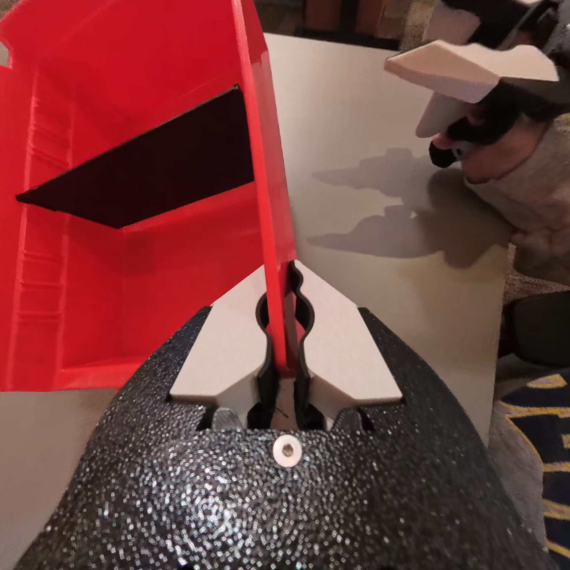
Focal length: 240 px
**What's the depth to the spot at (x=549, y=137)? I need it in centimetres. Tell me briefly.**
Seen from the camera, the spot at (x=549, y=137) lies at a depth of 18.6 centimeters.

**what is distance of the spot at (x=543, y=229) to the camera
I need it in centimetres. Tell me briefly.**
The estimated depth of the spot at (x=543, y=229) from the camera is 22.1 centimeters.

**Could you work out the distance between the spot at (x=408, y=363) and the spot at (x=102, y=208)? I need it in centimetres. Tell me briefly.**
From the spot at (x=408, y=363) to the spot at (x=102, y=208) it is 26.3 centimeters.

